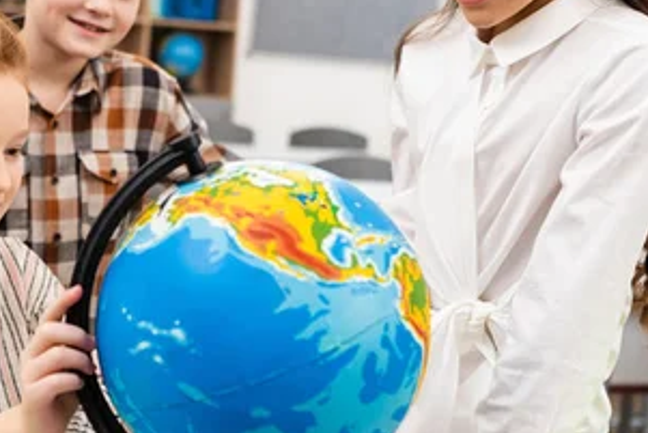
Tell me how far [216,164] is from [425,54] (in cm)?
62

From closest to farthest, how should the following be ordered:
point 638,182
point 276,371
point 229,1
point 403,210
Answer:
1. point 276,371
2. point 638,182
3. point 403,210
4. point 229,1

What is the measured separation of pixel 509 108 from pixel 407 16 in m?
6.30

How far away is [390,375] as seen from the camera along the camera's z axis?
3.16ft

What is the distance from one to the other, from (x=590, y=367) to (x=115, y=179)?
103 centimetres

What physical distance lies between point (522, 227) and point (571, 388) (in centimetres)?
19

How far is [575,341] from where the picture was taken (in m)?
1.25

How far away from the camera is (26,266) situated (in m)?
1.44

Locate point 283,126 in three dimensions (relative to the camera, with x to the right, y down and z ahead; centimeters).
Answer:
(-24, -52, 740)

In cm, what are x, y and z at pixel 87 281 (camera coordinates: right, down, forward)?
(-19, 5, 103)

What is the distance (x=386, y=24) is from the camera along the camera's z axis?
297 inches

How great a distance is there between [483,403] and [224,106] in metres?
5.68

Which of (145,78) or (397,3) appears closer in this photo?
(145,78)

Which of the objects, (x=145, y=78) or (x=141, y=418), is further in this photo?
(x=145, y=78)

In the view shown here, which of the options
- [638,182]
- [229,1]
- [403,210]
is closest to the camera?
[638,182]

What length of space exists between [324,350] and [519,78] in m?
0.59

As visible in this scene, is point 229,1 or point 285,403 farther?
point 229,1

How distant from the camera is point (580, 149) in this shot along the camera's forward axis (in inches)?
51.2

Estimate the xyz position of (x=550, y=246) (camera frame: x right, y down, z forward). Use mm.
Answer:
(220, 29, 1274)

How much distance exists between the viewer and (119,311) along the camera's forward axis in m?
0.96

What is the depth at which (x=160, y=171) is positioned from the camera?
39.3 inches

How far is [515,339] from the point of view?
1262 millimetres

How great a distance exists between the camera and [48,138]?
6.64 feet
